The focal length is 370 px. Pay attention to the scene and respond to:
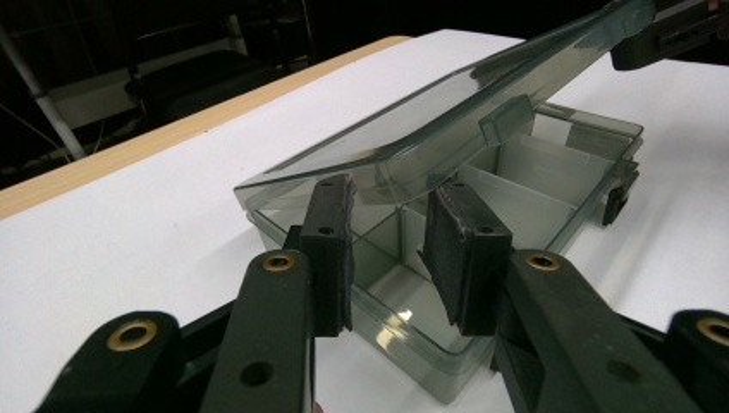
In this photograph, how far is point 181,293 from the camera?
0.664 feet

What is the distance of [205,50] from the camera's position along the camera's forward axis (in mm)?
1514

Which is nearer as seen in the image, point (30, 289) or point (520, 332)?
point (520, 332)

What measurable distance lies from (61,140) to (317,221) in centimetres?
179.2

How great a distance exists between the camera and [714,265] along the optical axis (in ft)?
0.620

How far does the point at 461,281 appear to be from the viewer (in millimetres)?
79

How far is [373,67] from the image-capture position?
1.438ft

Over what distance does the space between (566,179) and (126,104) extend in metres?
1.581

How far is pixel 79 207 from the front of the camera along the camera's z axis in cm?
27.2

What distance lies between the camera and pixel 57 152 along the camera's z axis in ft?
4.882

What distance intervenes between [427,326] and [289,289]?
12.5 centimetres

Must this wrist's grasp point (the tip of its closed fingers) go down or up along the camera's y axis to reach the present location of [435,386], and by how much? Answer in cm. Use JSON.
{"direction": "down", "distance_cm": 6.1}

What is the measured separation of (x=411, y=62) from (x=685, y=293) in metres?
0.355

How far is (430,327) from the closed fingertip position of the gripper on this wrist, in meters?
0.080

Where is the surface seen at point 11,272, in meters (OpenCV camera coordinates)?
(-0.214, 0.040, 0.225)

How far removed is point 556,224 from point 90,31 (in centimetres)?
170.4

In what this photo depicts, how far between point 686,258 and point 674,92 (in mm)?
230

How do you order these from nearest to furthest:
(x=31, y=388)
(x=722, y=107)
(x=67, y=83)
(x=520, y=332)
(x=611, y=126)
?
(x=520, y=332) → (x=31, y=388) → (x=611, y=126) → (x=722, y=107) → (x=67, y=83)

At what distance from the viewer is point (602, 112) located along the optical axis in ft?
1.050

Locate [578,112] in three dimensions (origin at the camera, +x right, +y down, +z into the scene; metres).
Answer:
(0.141, -0.062, 0.244)

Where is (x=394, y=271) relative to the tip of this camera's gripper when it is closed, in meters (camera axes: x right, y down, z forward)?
(0.007, 0.027, 0.086)

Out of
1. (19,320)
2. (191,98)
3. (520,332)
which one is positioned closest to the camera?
(520,332)

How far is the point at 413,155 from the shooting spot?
8.9 centimetres

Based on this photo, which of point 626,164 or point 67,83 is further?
point 67,83

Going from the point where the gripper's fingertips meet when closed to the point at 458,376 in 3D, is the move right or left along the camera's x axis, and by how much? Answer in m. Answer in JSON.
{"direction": "right", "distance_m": 0.023}

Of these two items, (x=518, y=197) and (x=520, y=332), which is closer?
(x=520, y=332)

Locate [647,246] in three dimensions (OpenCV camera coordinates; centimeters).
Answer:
(15.4, 2.2, 20.1)
